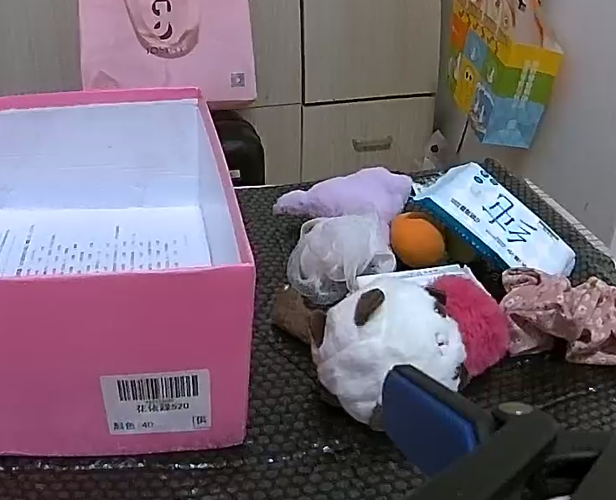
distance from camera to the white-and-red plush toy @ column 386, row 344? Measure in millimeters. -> About 302 mm
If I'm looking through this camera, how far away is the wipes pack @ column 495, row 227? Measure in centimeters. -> About 44.4 cm
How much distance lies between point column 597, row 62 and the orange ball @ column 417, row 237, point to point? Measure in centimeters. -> About 66.2 cm
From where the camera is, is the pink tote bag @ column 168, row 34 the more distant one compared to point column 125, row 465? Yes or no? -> Yes
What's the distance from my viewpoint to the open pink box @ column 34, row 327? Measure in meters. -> About 0.250 m
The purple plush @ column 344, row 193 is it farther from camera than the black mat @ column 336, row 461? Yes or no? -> Yes
